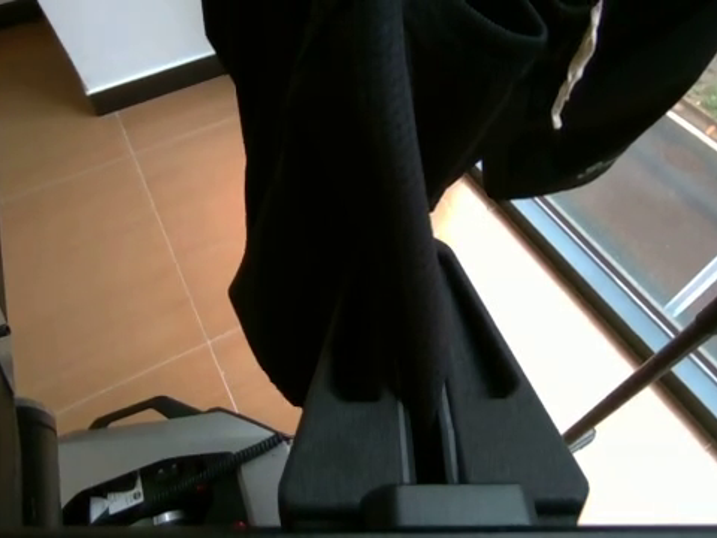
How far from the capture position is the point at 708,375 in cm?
108.8

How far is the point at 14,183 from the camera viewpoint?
1583 mm

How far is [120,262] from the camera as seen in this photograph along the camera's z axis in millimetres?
1414

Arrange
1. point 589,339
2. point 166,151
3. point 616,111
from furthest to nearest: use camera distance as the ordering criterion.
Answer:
1. point 166,151
2. point 589,339
3. point 616,111

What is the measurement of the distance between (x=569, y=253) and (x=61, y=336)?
1.377 m

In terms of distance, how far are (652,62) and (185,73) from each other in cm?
170.6

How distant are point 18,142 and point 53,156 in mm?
158

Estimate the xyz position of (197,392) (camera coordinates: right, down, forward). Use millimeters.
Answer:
(-396, 305, 1200)

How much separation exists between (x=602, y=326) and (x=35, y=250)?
161.2cm

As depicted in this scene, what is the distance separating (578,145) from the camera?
626mm

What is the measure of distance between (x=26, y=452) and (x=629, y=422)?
113.4cm

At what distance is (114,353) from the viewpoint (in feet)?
4.134

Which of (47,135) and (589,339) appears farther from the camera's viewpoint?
(47,135)

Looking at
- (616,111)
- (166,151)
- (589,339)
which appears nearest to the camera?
(616,111)

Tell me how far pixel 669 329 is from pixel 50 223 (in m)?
1.762

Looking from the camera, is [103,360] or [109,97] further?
[109,97]

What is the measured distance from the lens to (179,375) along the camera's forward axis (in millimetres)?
1223

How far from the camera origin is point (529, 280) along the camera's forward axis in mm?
1294

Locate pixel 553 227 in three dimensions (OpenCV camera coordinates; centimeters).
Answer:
(54.7, -11.5, 133.9)

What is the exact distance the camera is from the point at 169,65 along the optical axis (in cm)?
180.9

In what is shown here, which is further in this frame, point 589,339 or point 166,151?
point 166,151

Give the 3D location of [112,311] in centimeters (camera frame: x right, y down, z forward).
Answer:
(-67.1, 11.7, 132.6)

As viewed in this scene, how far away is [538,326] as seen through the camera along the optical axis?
121.4 centimetres
